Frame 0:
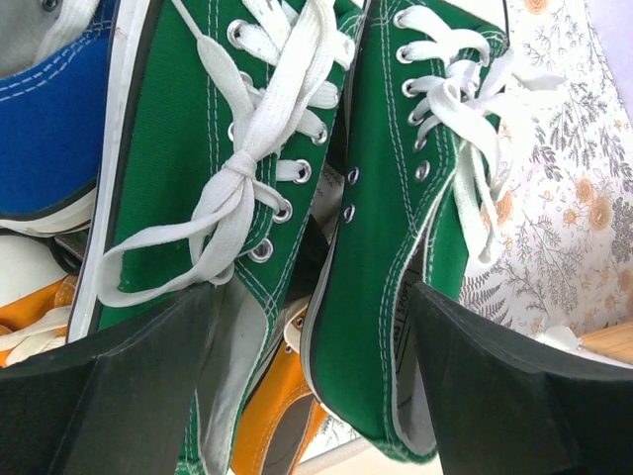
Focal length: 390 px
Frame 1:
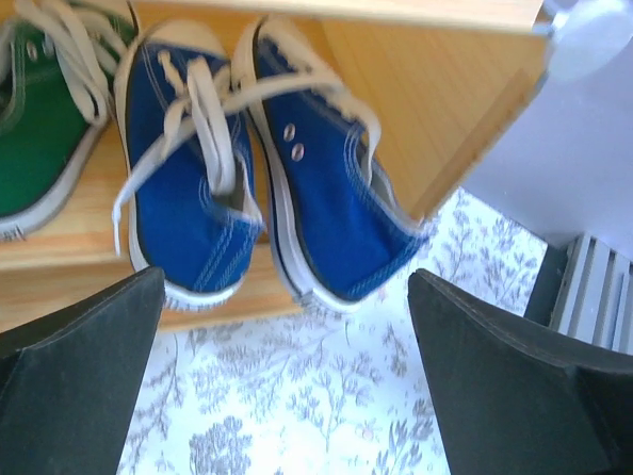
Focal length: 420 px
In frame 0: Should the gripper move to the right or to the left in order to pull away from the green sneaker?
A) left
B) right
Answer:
A)
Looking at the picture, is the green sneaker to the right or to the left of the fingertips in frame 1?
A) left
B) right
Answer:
A)
